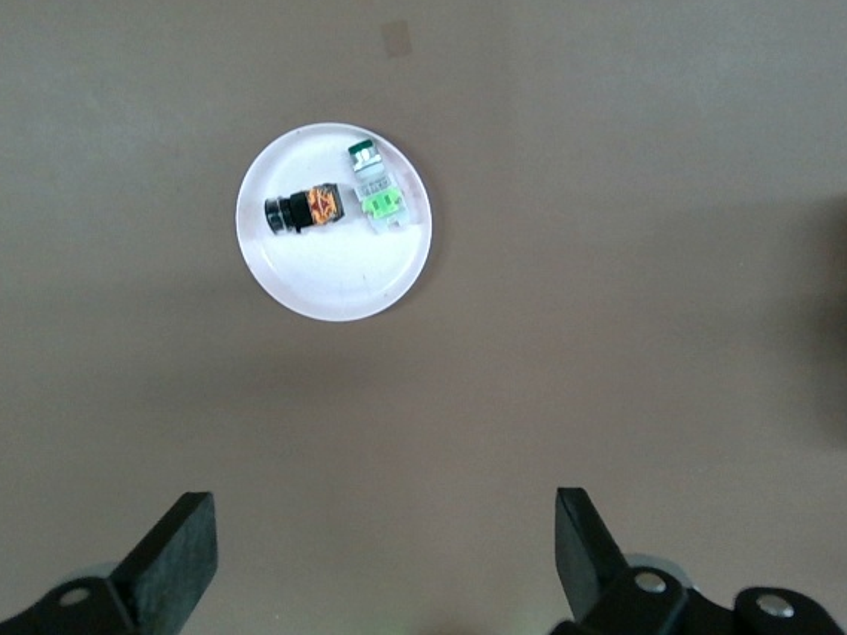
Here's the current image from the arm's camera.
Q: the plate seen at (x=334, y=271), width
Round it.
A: About 19 centimetres
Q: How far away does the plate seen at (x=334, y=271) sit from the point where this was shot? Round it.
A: About 56 centimetres
